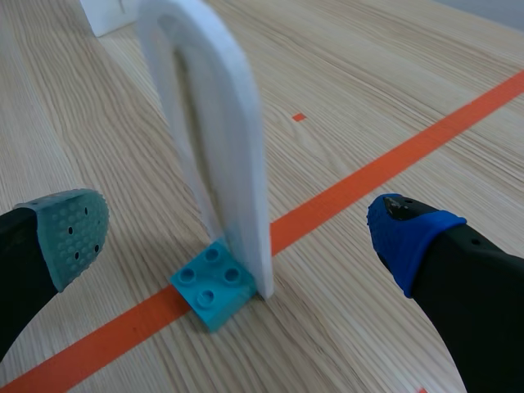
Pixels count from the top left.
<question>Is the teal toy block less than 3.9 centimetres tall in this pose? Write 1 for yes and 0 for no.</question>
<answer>1</answer>
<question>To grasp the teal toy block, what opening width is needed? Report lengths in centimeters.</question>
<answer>3.2 centimetres.</answer>
